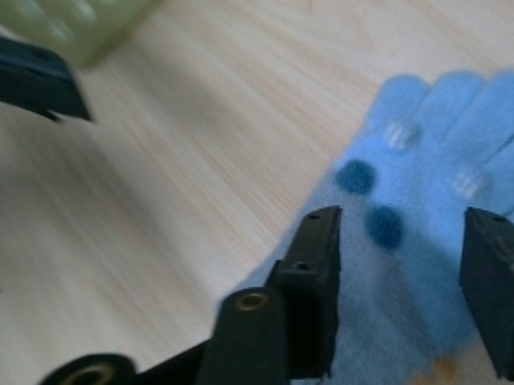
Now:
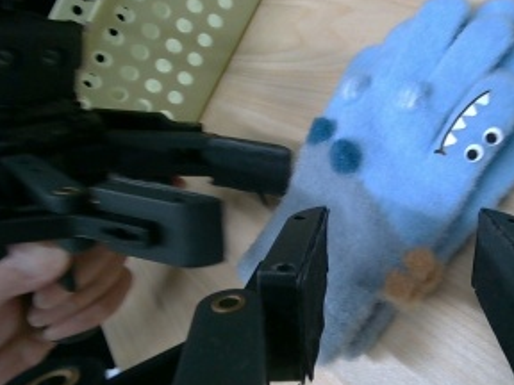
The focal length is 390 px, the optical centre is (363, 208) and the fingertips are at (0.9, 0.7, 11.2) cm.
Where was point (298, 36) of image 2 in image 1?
out of view
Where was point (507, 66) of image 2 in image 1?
out of view
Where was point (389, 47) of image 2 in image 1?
[445, 100]
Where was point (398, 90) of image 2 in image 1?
[456, 167]
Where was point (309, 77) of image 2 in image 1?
[313, 60]
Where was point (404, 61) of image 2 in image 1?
[464, 133]
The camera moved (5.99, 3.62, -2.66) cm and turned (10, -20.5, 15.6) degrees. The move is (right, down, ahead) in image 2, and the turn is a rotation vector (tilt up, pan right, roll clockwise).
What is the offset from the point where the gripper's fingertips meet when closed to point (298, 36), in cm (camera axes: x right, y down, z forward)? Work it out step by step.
Same point in image 1: out of view, so can't triangulate
Depth by eye ≈ 23.6 cm
Right of the camera = (x - centre x) * depth / focal length = (298 - 363) * 23.6 / 390 = -3.9 cm
Down from the camera = (y - centre y) * depth / focal length = (36 - 208) * 23.6 / 390 = -10.4 cm
From the fingertips = (right, down, depth) - fingertips = (-3.9, -10.4, 23.6) - (0.9, 0.7, 11.2) = (-4.8, -11.1, 12.4) cm
Would the fingertips close on that exact spot? no
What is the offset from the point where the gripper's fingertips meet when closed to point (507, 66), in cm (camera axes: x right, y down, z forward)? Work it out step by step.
Same point in image 1: out of view, so can't triangulate
Depth by eye ≈ 12.9 cm
Right of the camera = (x - centre x) * depth / focal length = (507 - 363) * 12.9 / 390 = 4.8 cm
Down from the camera = (y - centre y) * depth / focal length = (66 - 208) * 12.9 / 390 = -4.7 cm
From the fingertips = (right, down, depth) - fingertips = (4.8, -4.7, 12.9) - (0.9, 0.7, 11.2) = (3.9, -5.4, 1.7) cm
Would the fingertips close on that exact spot? no
